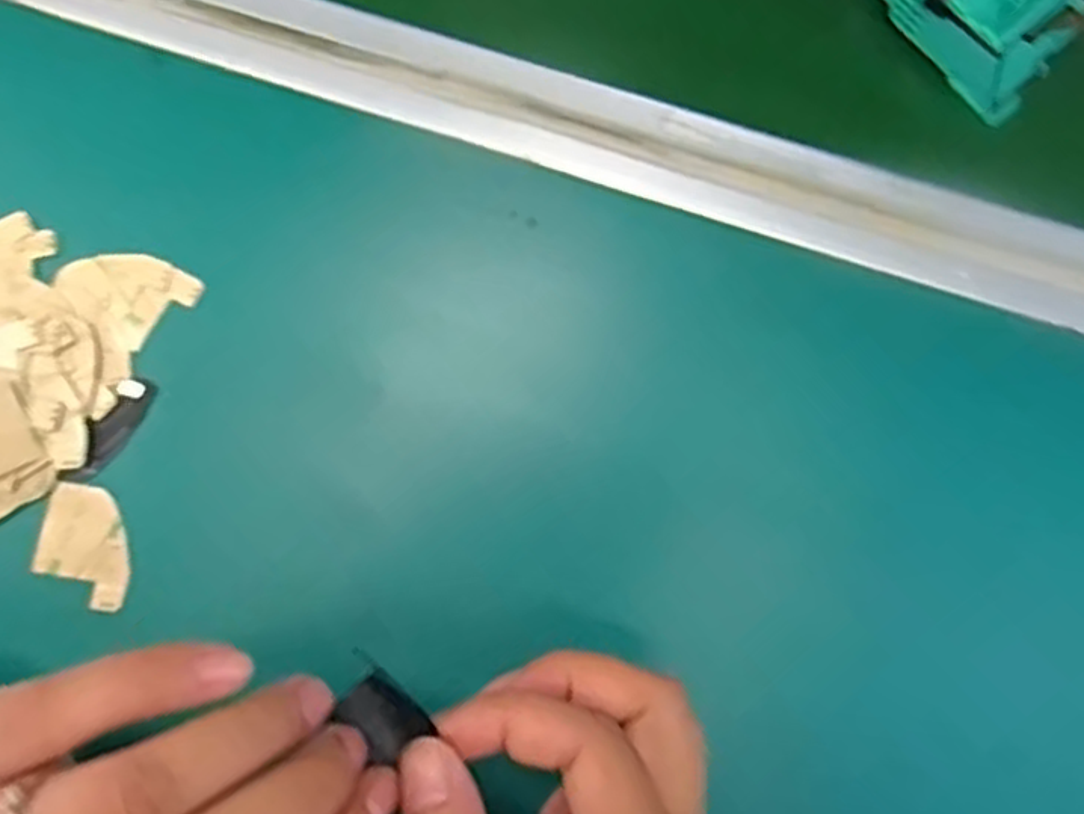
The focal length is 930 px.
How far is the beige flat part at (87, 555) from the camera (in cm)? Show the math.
Opposite edges: (89, 485), (90, 609)
Physical size: about 4.1 cm
Apparent size = sqrt((90 - 89)^2 + (609 - 485)^2) = 124 px
Distance = focal length * physical size / apparent size = 930 * 4.1 / 124 = 30.7 cm
